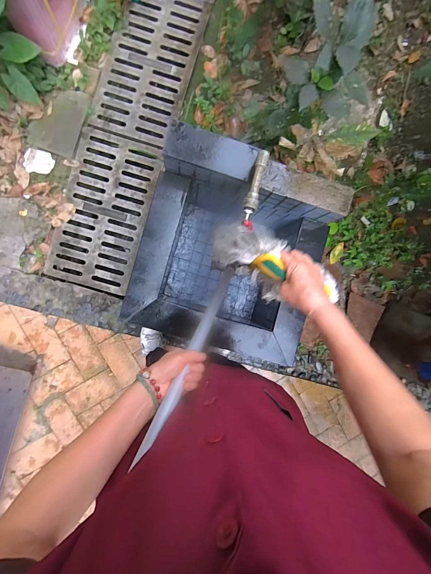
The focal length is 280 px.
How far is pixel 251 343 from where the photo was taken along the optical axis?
1007 mm

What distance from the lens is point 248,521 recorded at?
0.19 metres

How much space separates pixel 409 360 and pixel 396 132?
106.6 centimetres

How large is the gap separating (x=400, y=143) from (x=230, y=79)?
2.836ft

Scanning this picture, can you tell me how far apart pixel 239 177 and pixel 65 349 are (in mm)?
1013

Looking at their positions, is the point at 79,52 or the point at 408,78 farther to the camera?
the point at 408,78

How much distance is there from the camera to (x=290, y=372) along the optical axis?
54.26 inches

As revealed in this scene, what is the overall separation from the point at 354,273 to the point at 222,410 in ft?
4.14

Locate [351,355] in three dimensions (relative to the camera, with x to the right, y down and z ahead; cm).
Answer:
(18.7, 9.4, 39.0)

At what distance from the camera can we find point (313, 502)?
8.87 inches

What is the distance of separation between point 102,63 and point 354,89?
3.492 ft

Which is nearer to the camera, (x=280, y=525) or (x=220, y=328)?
(x=280, y=525)

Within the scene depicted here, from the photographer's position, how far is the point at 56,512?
318 mm

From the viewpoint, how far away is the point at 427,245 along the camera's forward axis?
138.1cm

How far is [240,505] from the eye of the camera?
202 millimetres

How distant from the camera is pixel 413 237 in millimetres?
1371

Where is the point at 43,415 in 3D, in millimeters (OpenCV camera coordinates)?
(-744, 558, 1229)

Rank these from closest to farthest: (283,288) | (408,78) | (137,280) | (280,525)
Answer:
(280,525), (283,288), (137,280), (408,78)

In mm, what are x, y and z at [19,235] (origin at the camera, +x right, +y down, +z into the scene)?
(-839, -221, 1215)

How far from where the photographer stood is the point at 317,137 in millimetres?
1307

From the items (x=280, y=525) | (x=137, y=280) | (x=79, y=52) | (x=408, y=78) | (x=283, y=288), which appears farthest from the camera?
(x=408, y=78)

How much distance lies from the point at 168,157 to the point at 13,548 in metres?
0.84

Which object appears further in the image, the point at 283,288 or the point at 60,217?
the point at 60,217
